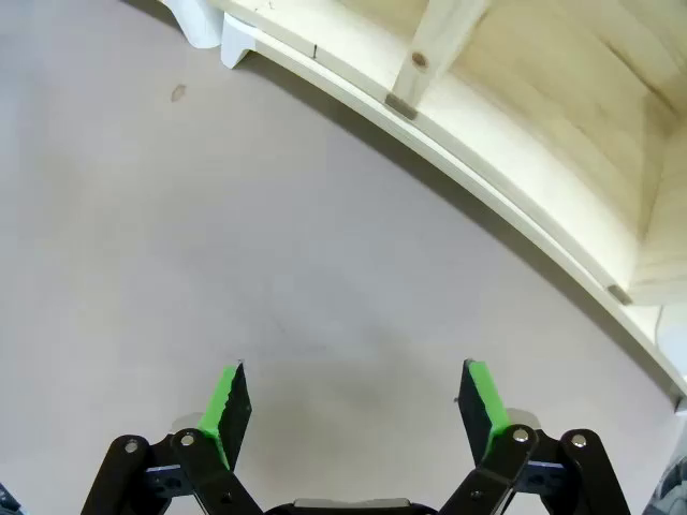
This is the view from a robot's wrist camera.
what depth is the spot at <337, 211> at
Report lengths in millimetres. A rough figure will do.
261

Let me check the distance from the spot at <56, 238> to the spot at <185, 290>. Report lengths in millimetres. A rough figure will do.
115

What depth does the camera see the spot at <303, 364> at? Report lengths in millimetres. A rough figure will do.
243

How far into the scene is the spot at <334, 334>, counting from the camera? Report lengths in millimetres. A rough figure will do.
248

